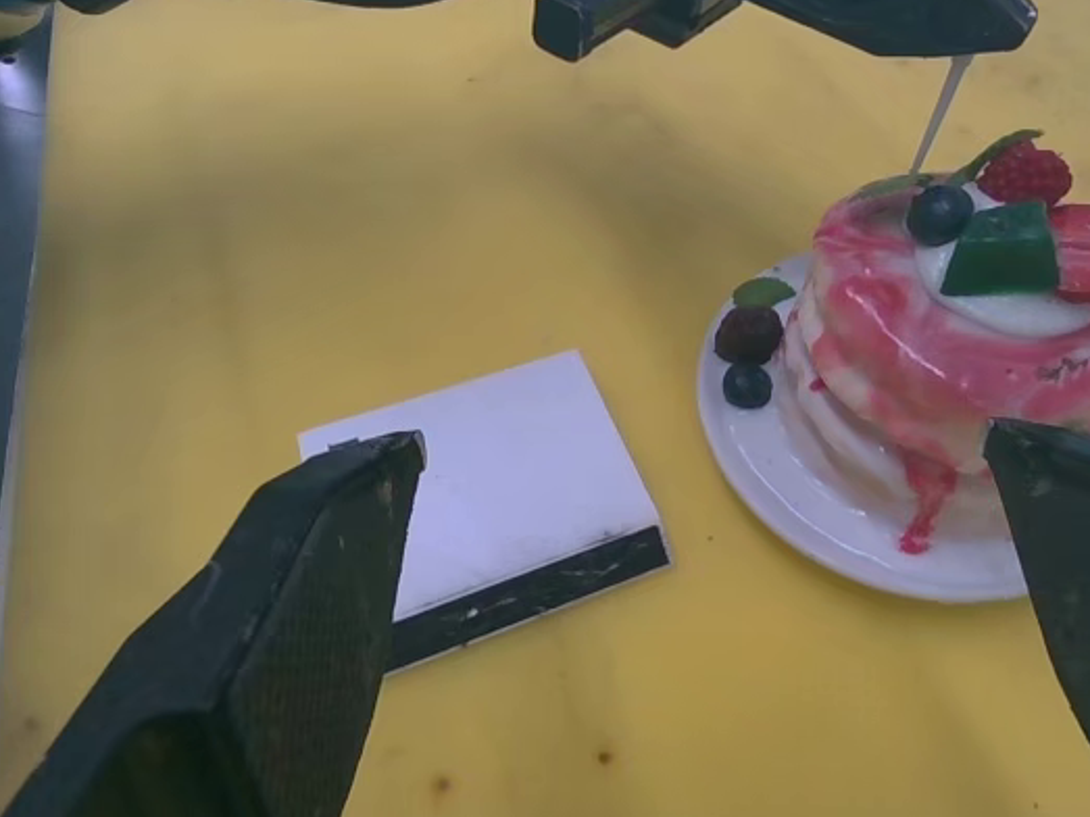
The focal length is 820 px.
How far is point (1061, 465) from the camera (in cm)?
8.7
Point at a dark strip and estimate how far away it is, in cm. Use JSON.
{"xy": [482, 613], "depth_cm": 19.9}
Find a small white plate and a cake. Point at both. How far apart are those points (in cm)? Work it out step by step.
Small white plate: pixel (784, 478), depth ≈ 22.0 cm
Cake: pixel (974, 296), depth ≈ 17.8 cm
Difference in the image plane ≈ 5.7 cm
Depth difference = 22.0 − 17.8 = 4.2 cm
Distance = √(difference in the image plane² + depth difference²) = √(5.7² + 4.2²) = 7.1 cm
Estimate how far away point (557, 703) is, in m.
0.19
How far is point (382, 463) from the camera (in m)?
0.09
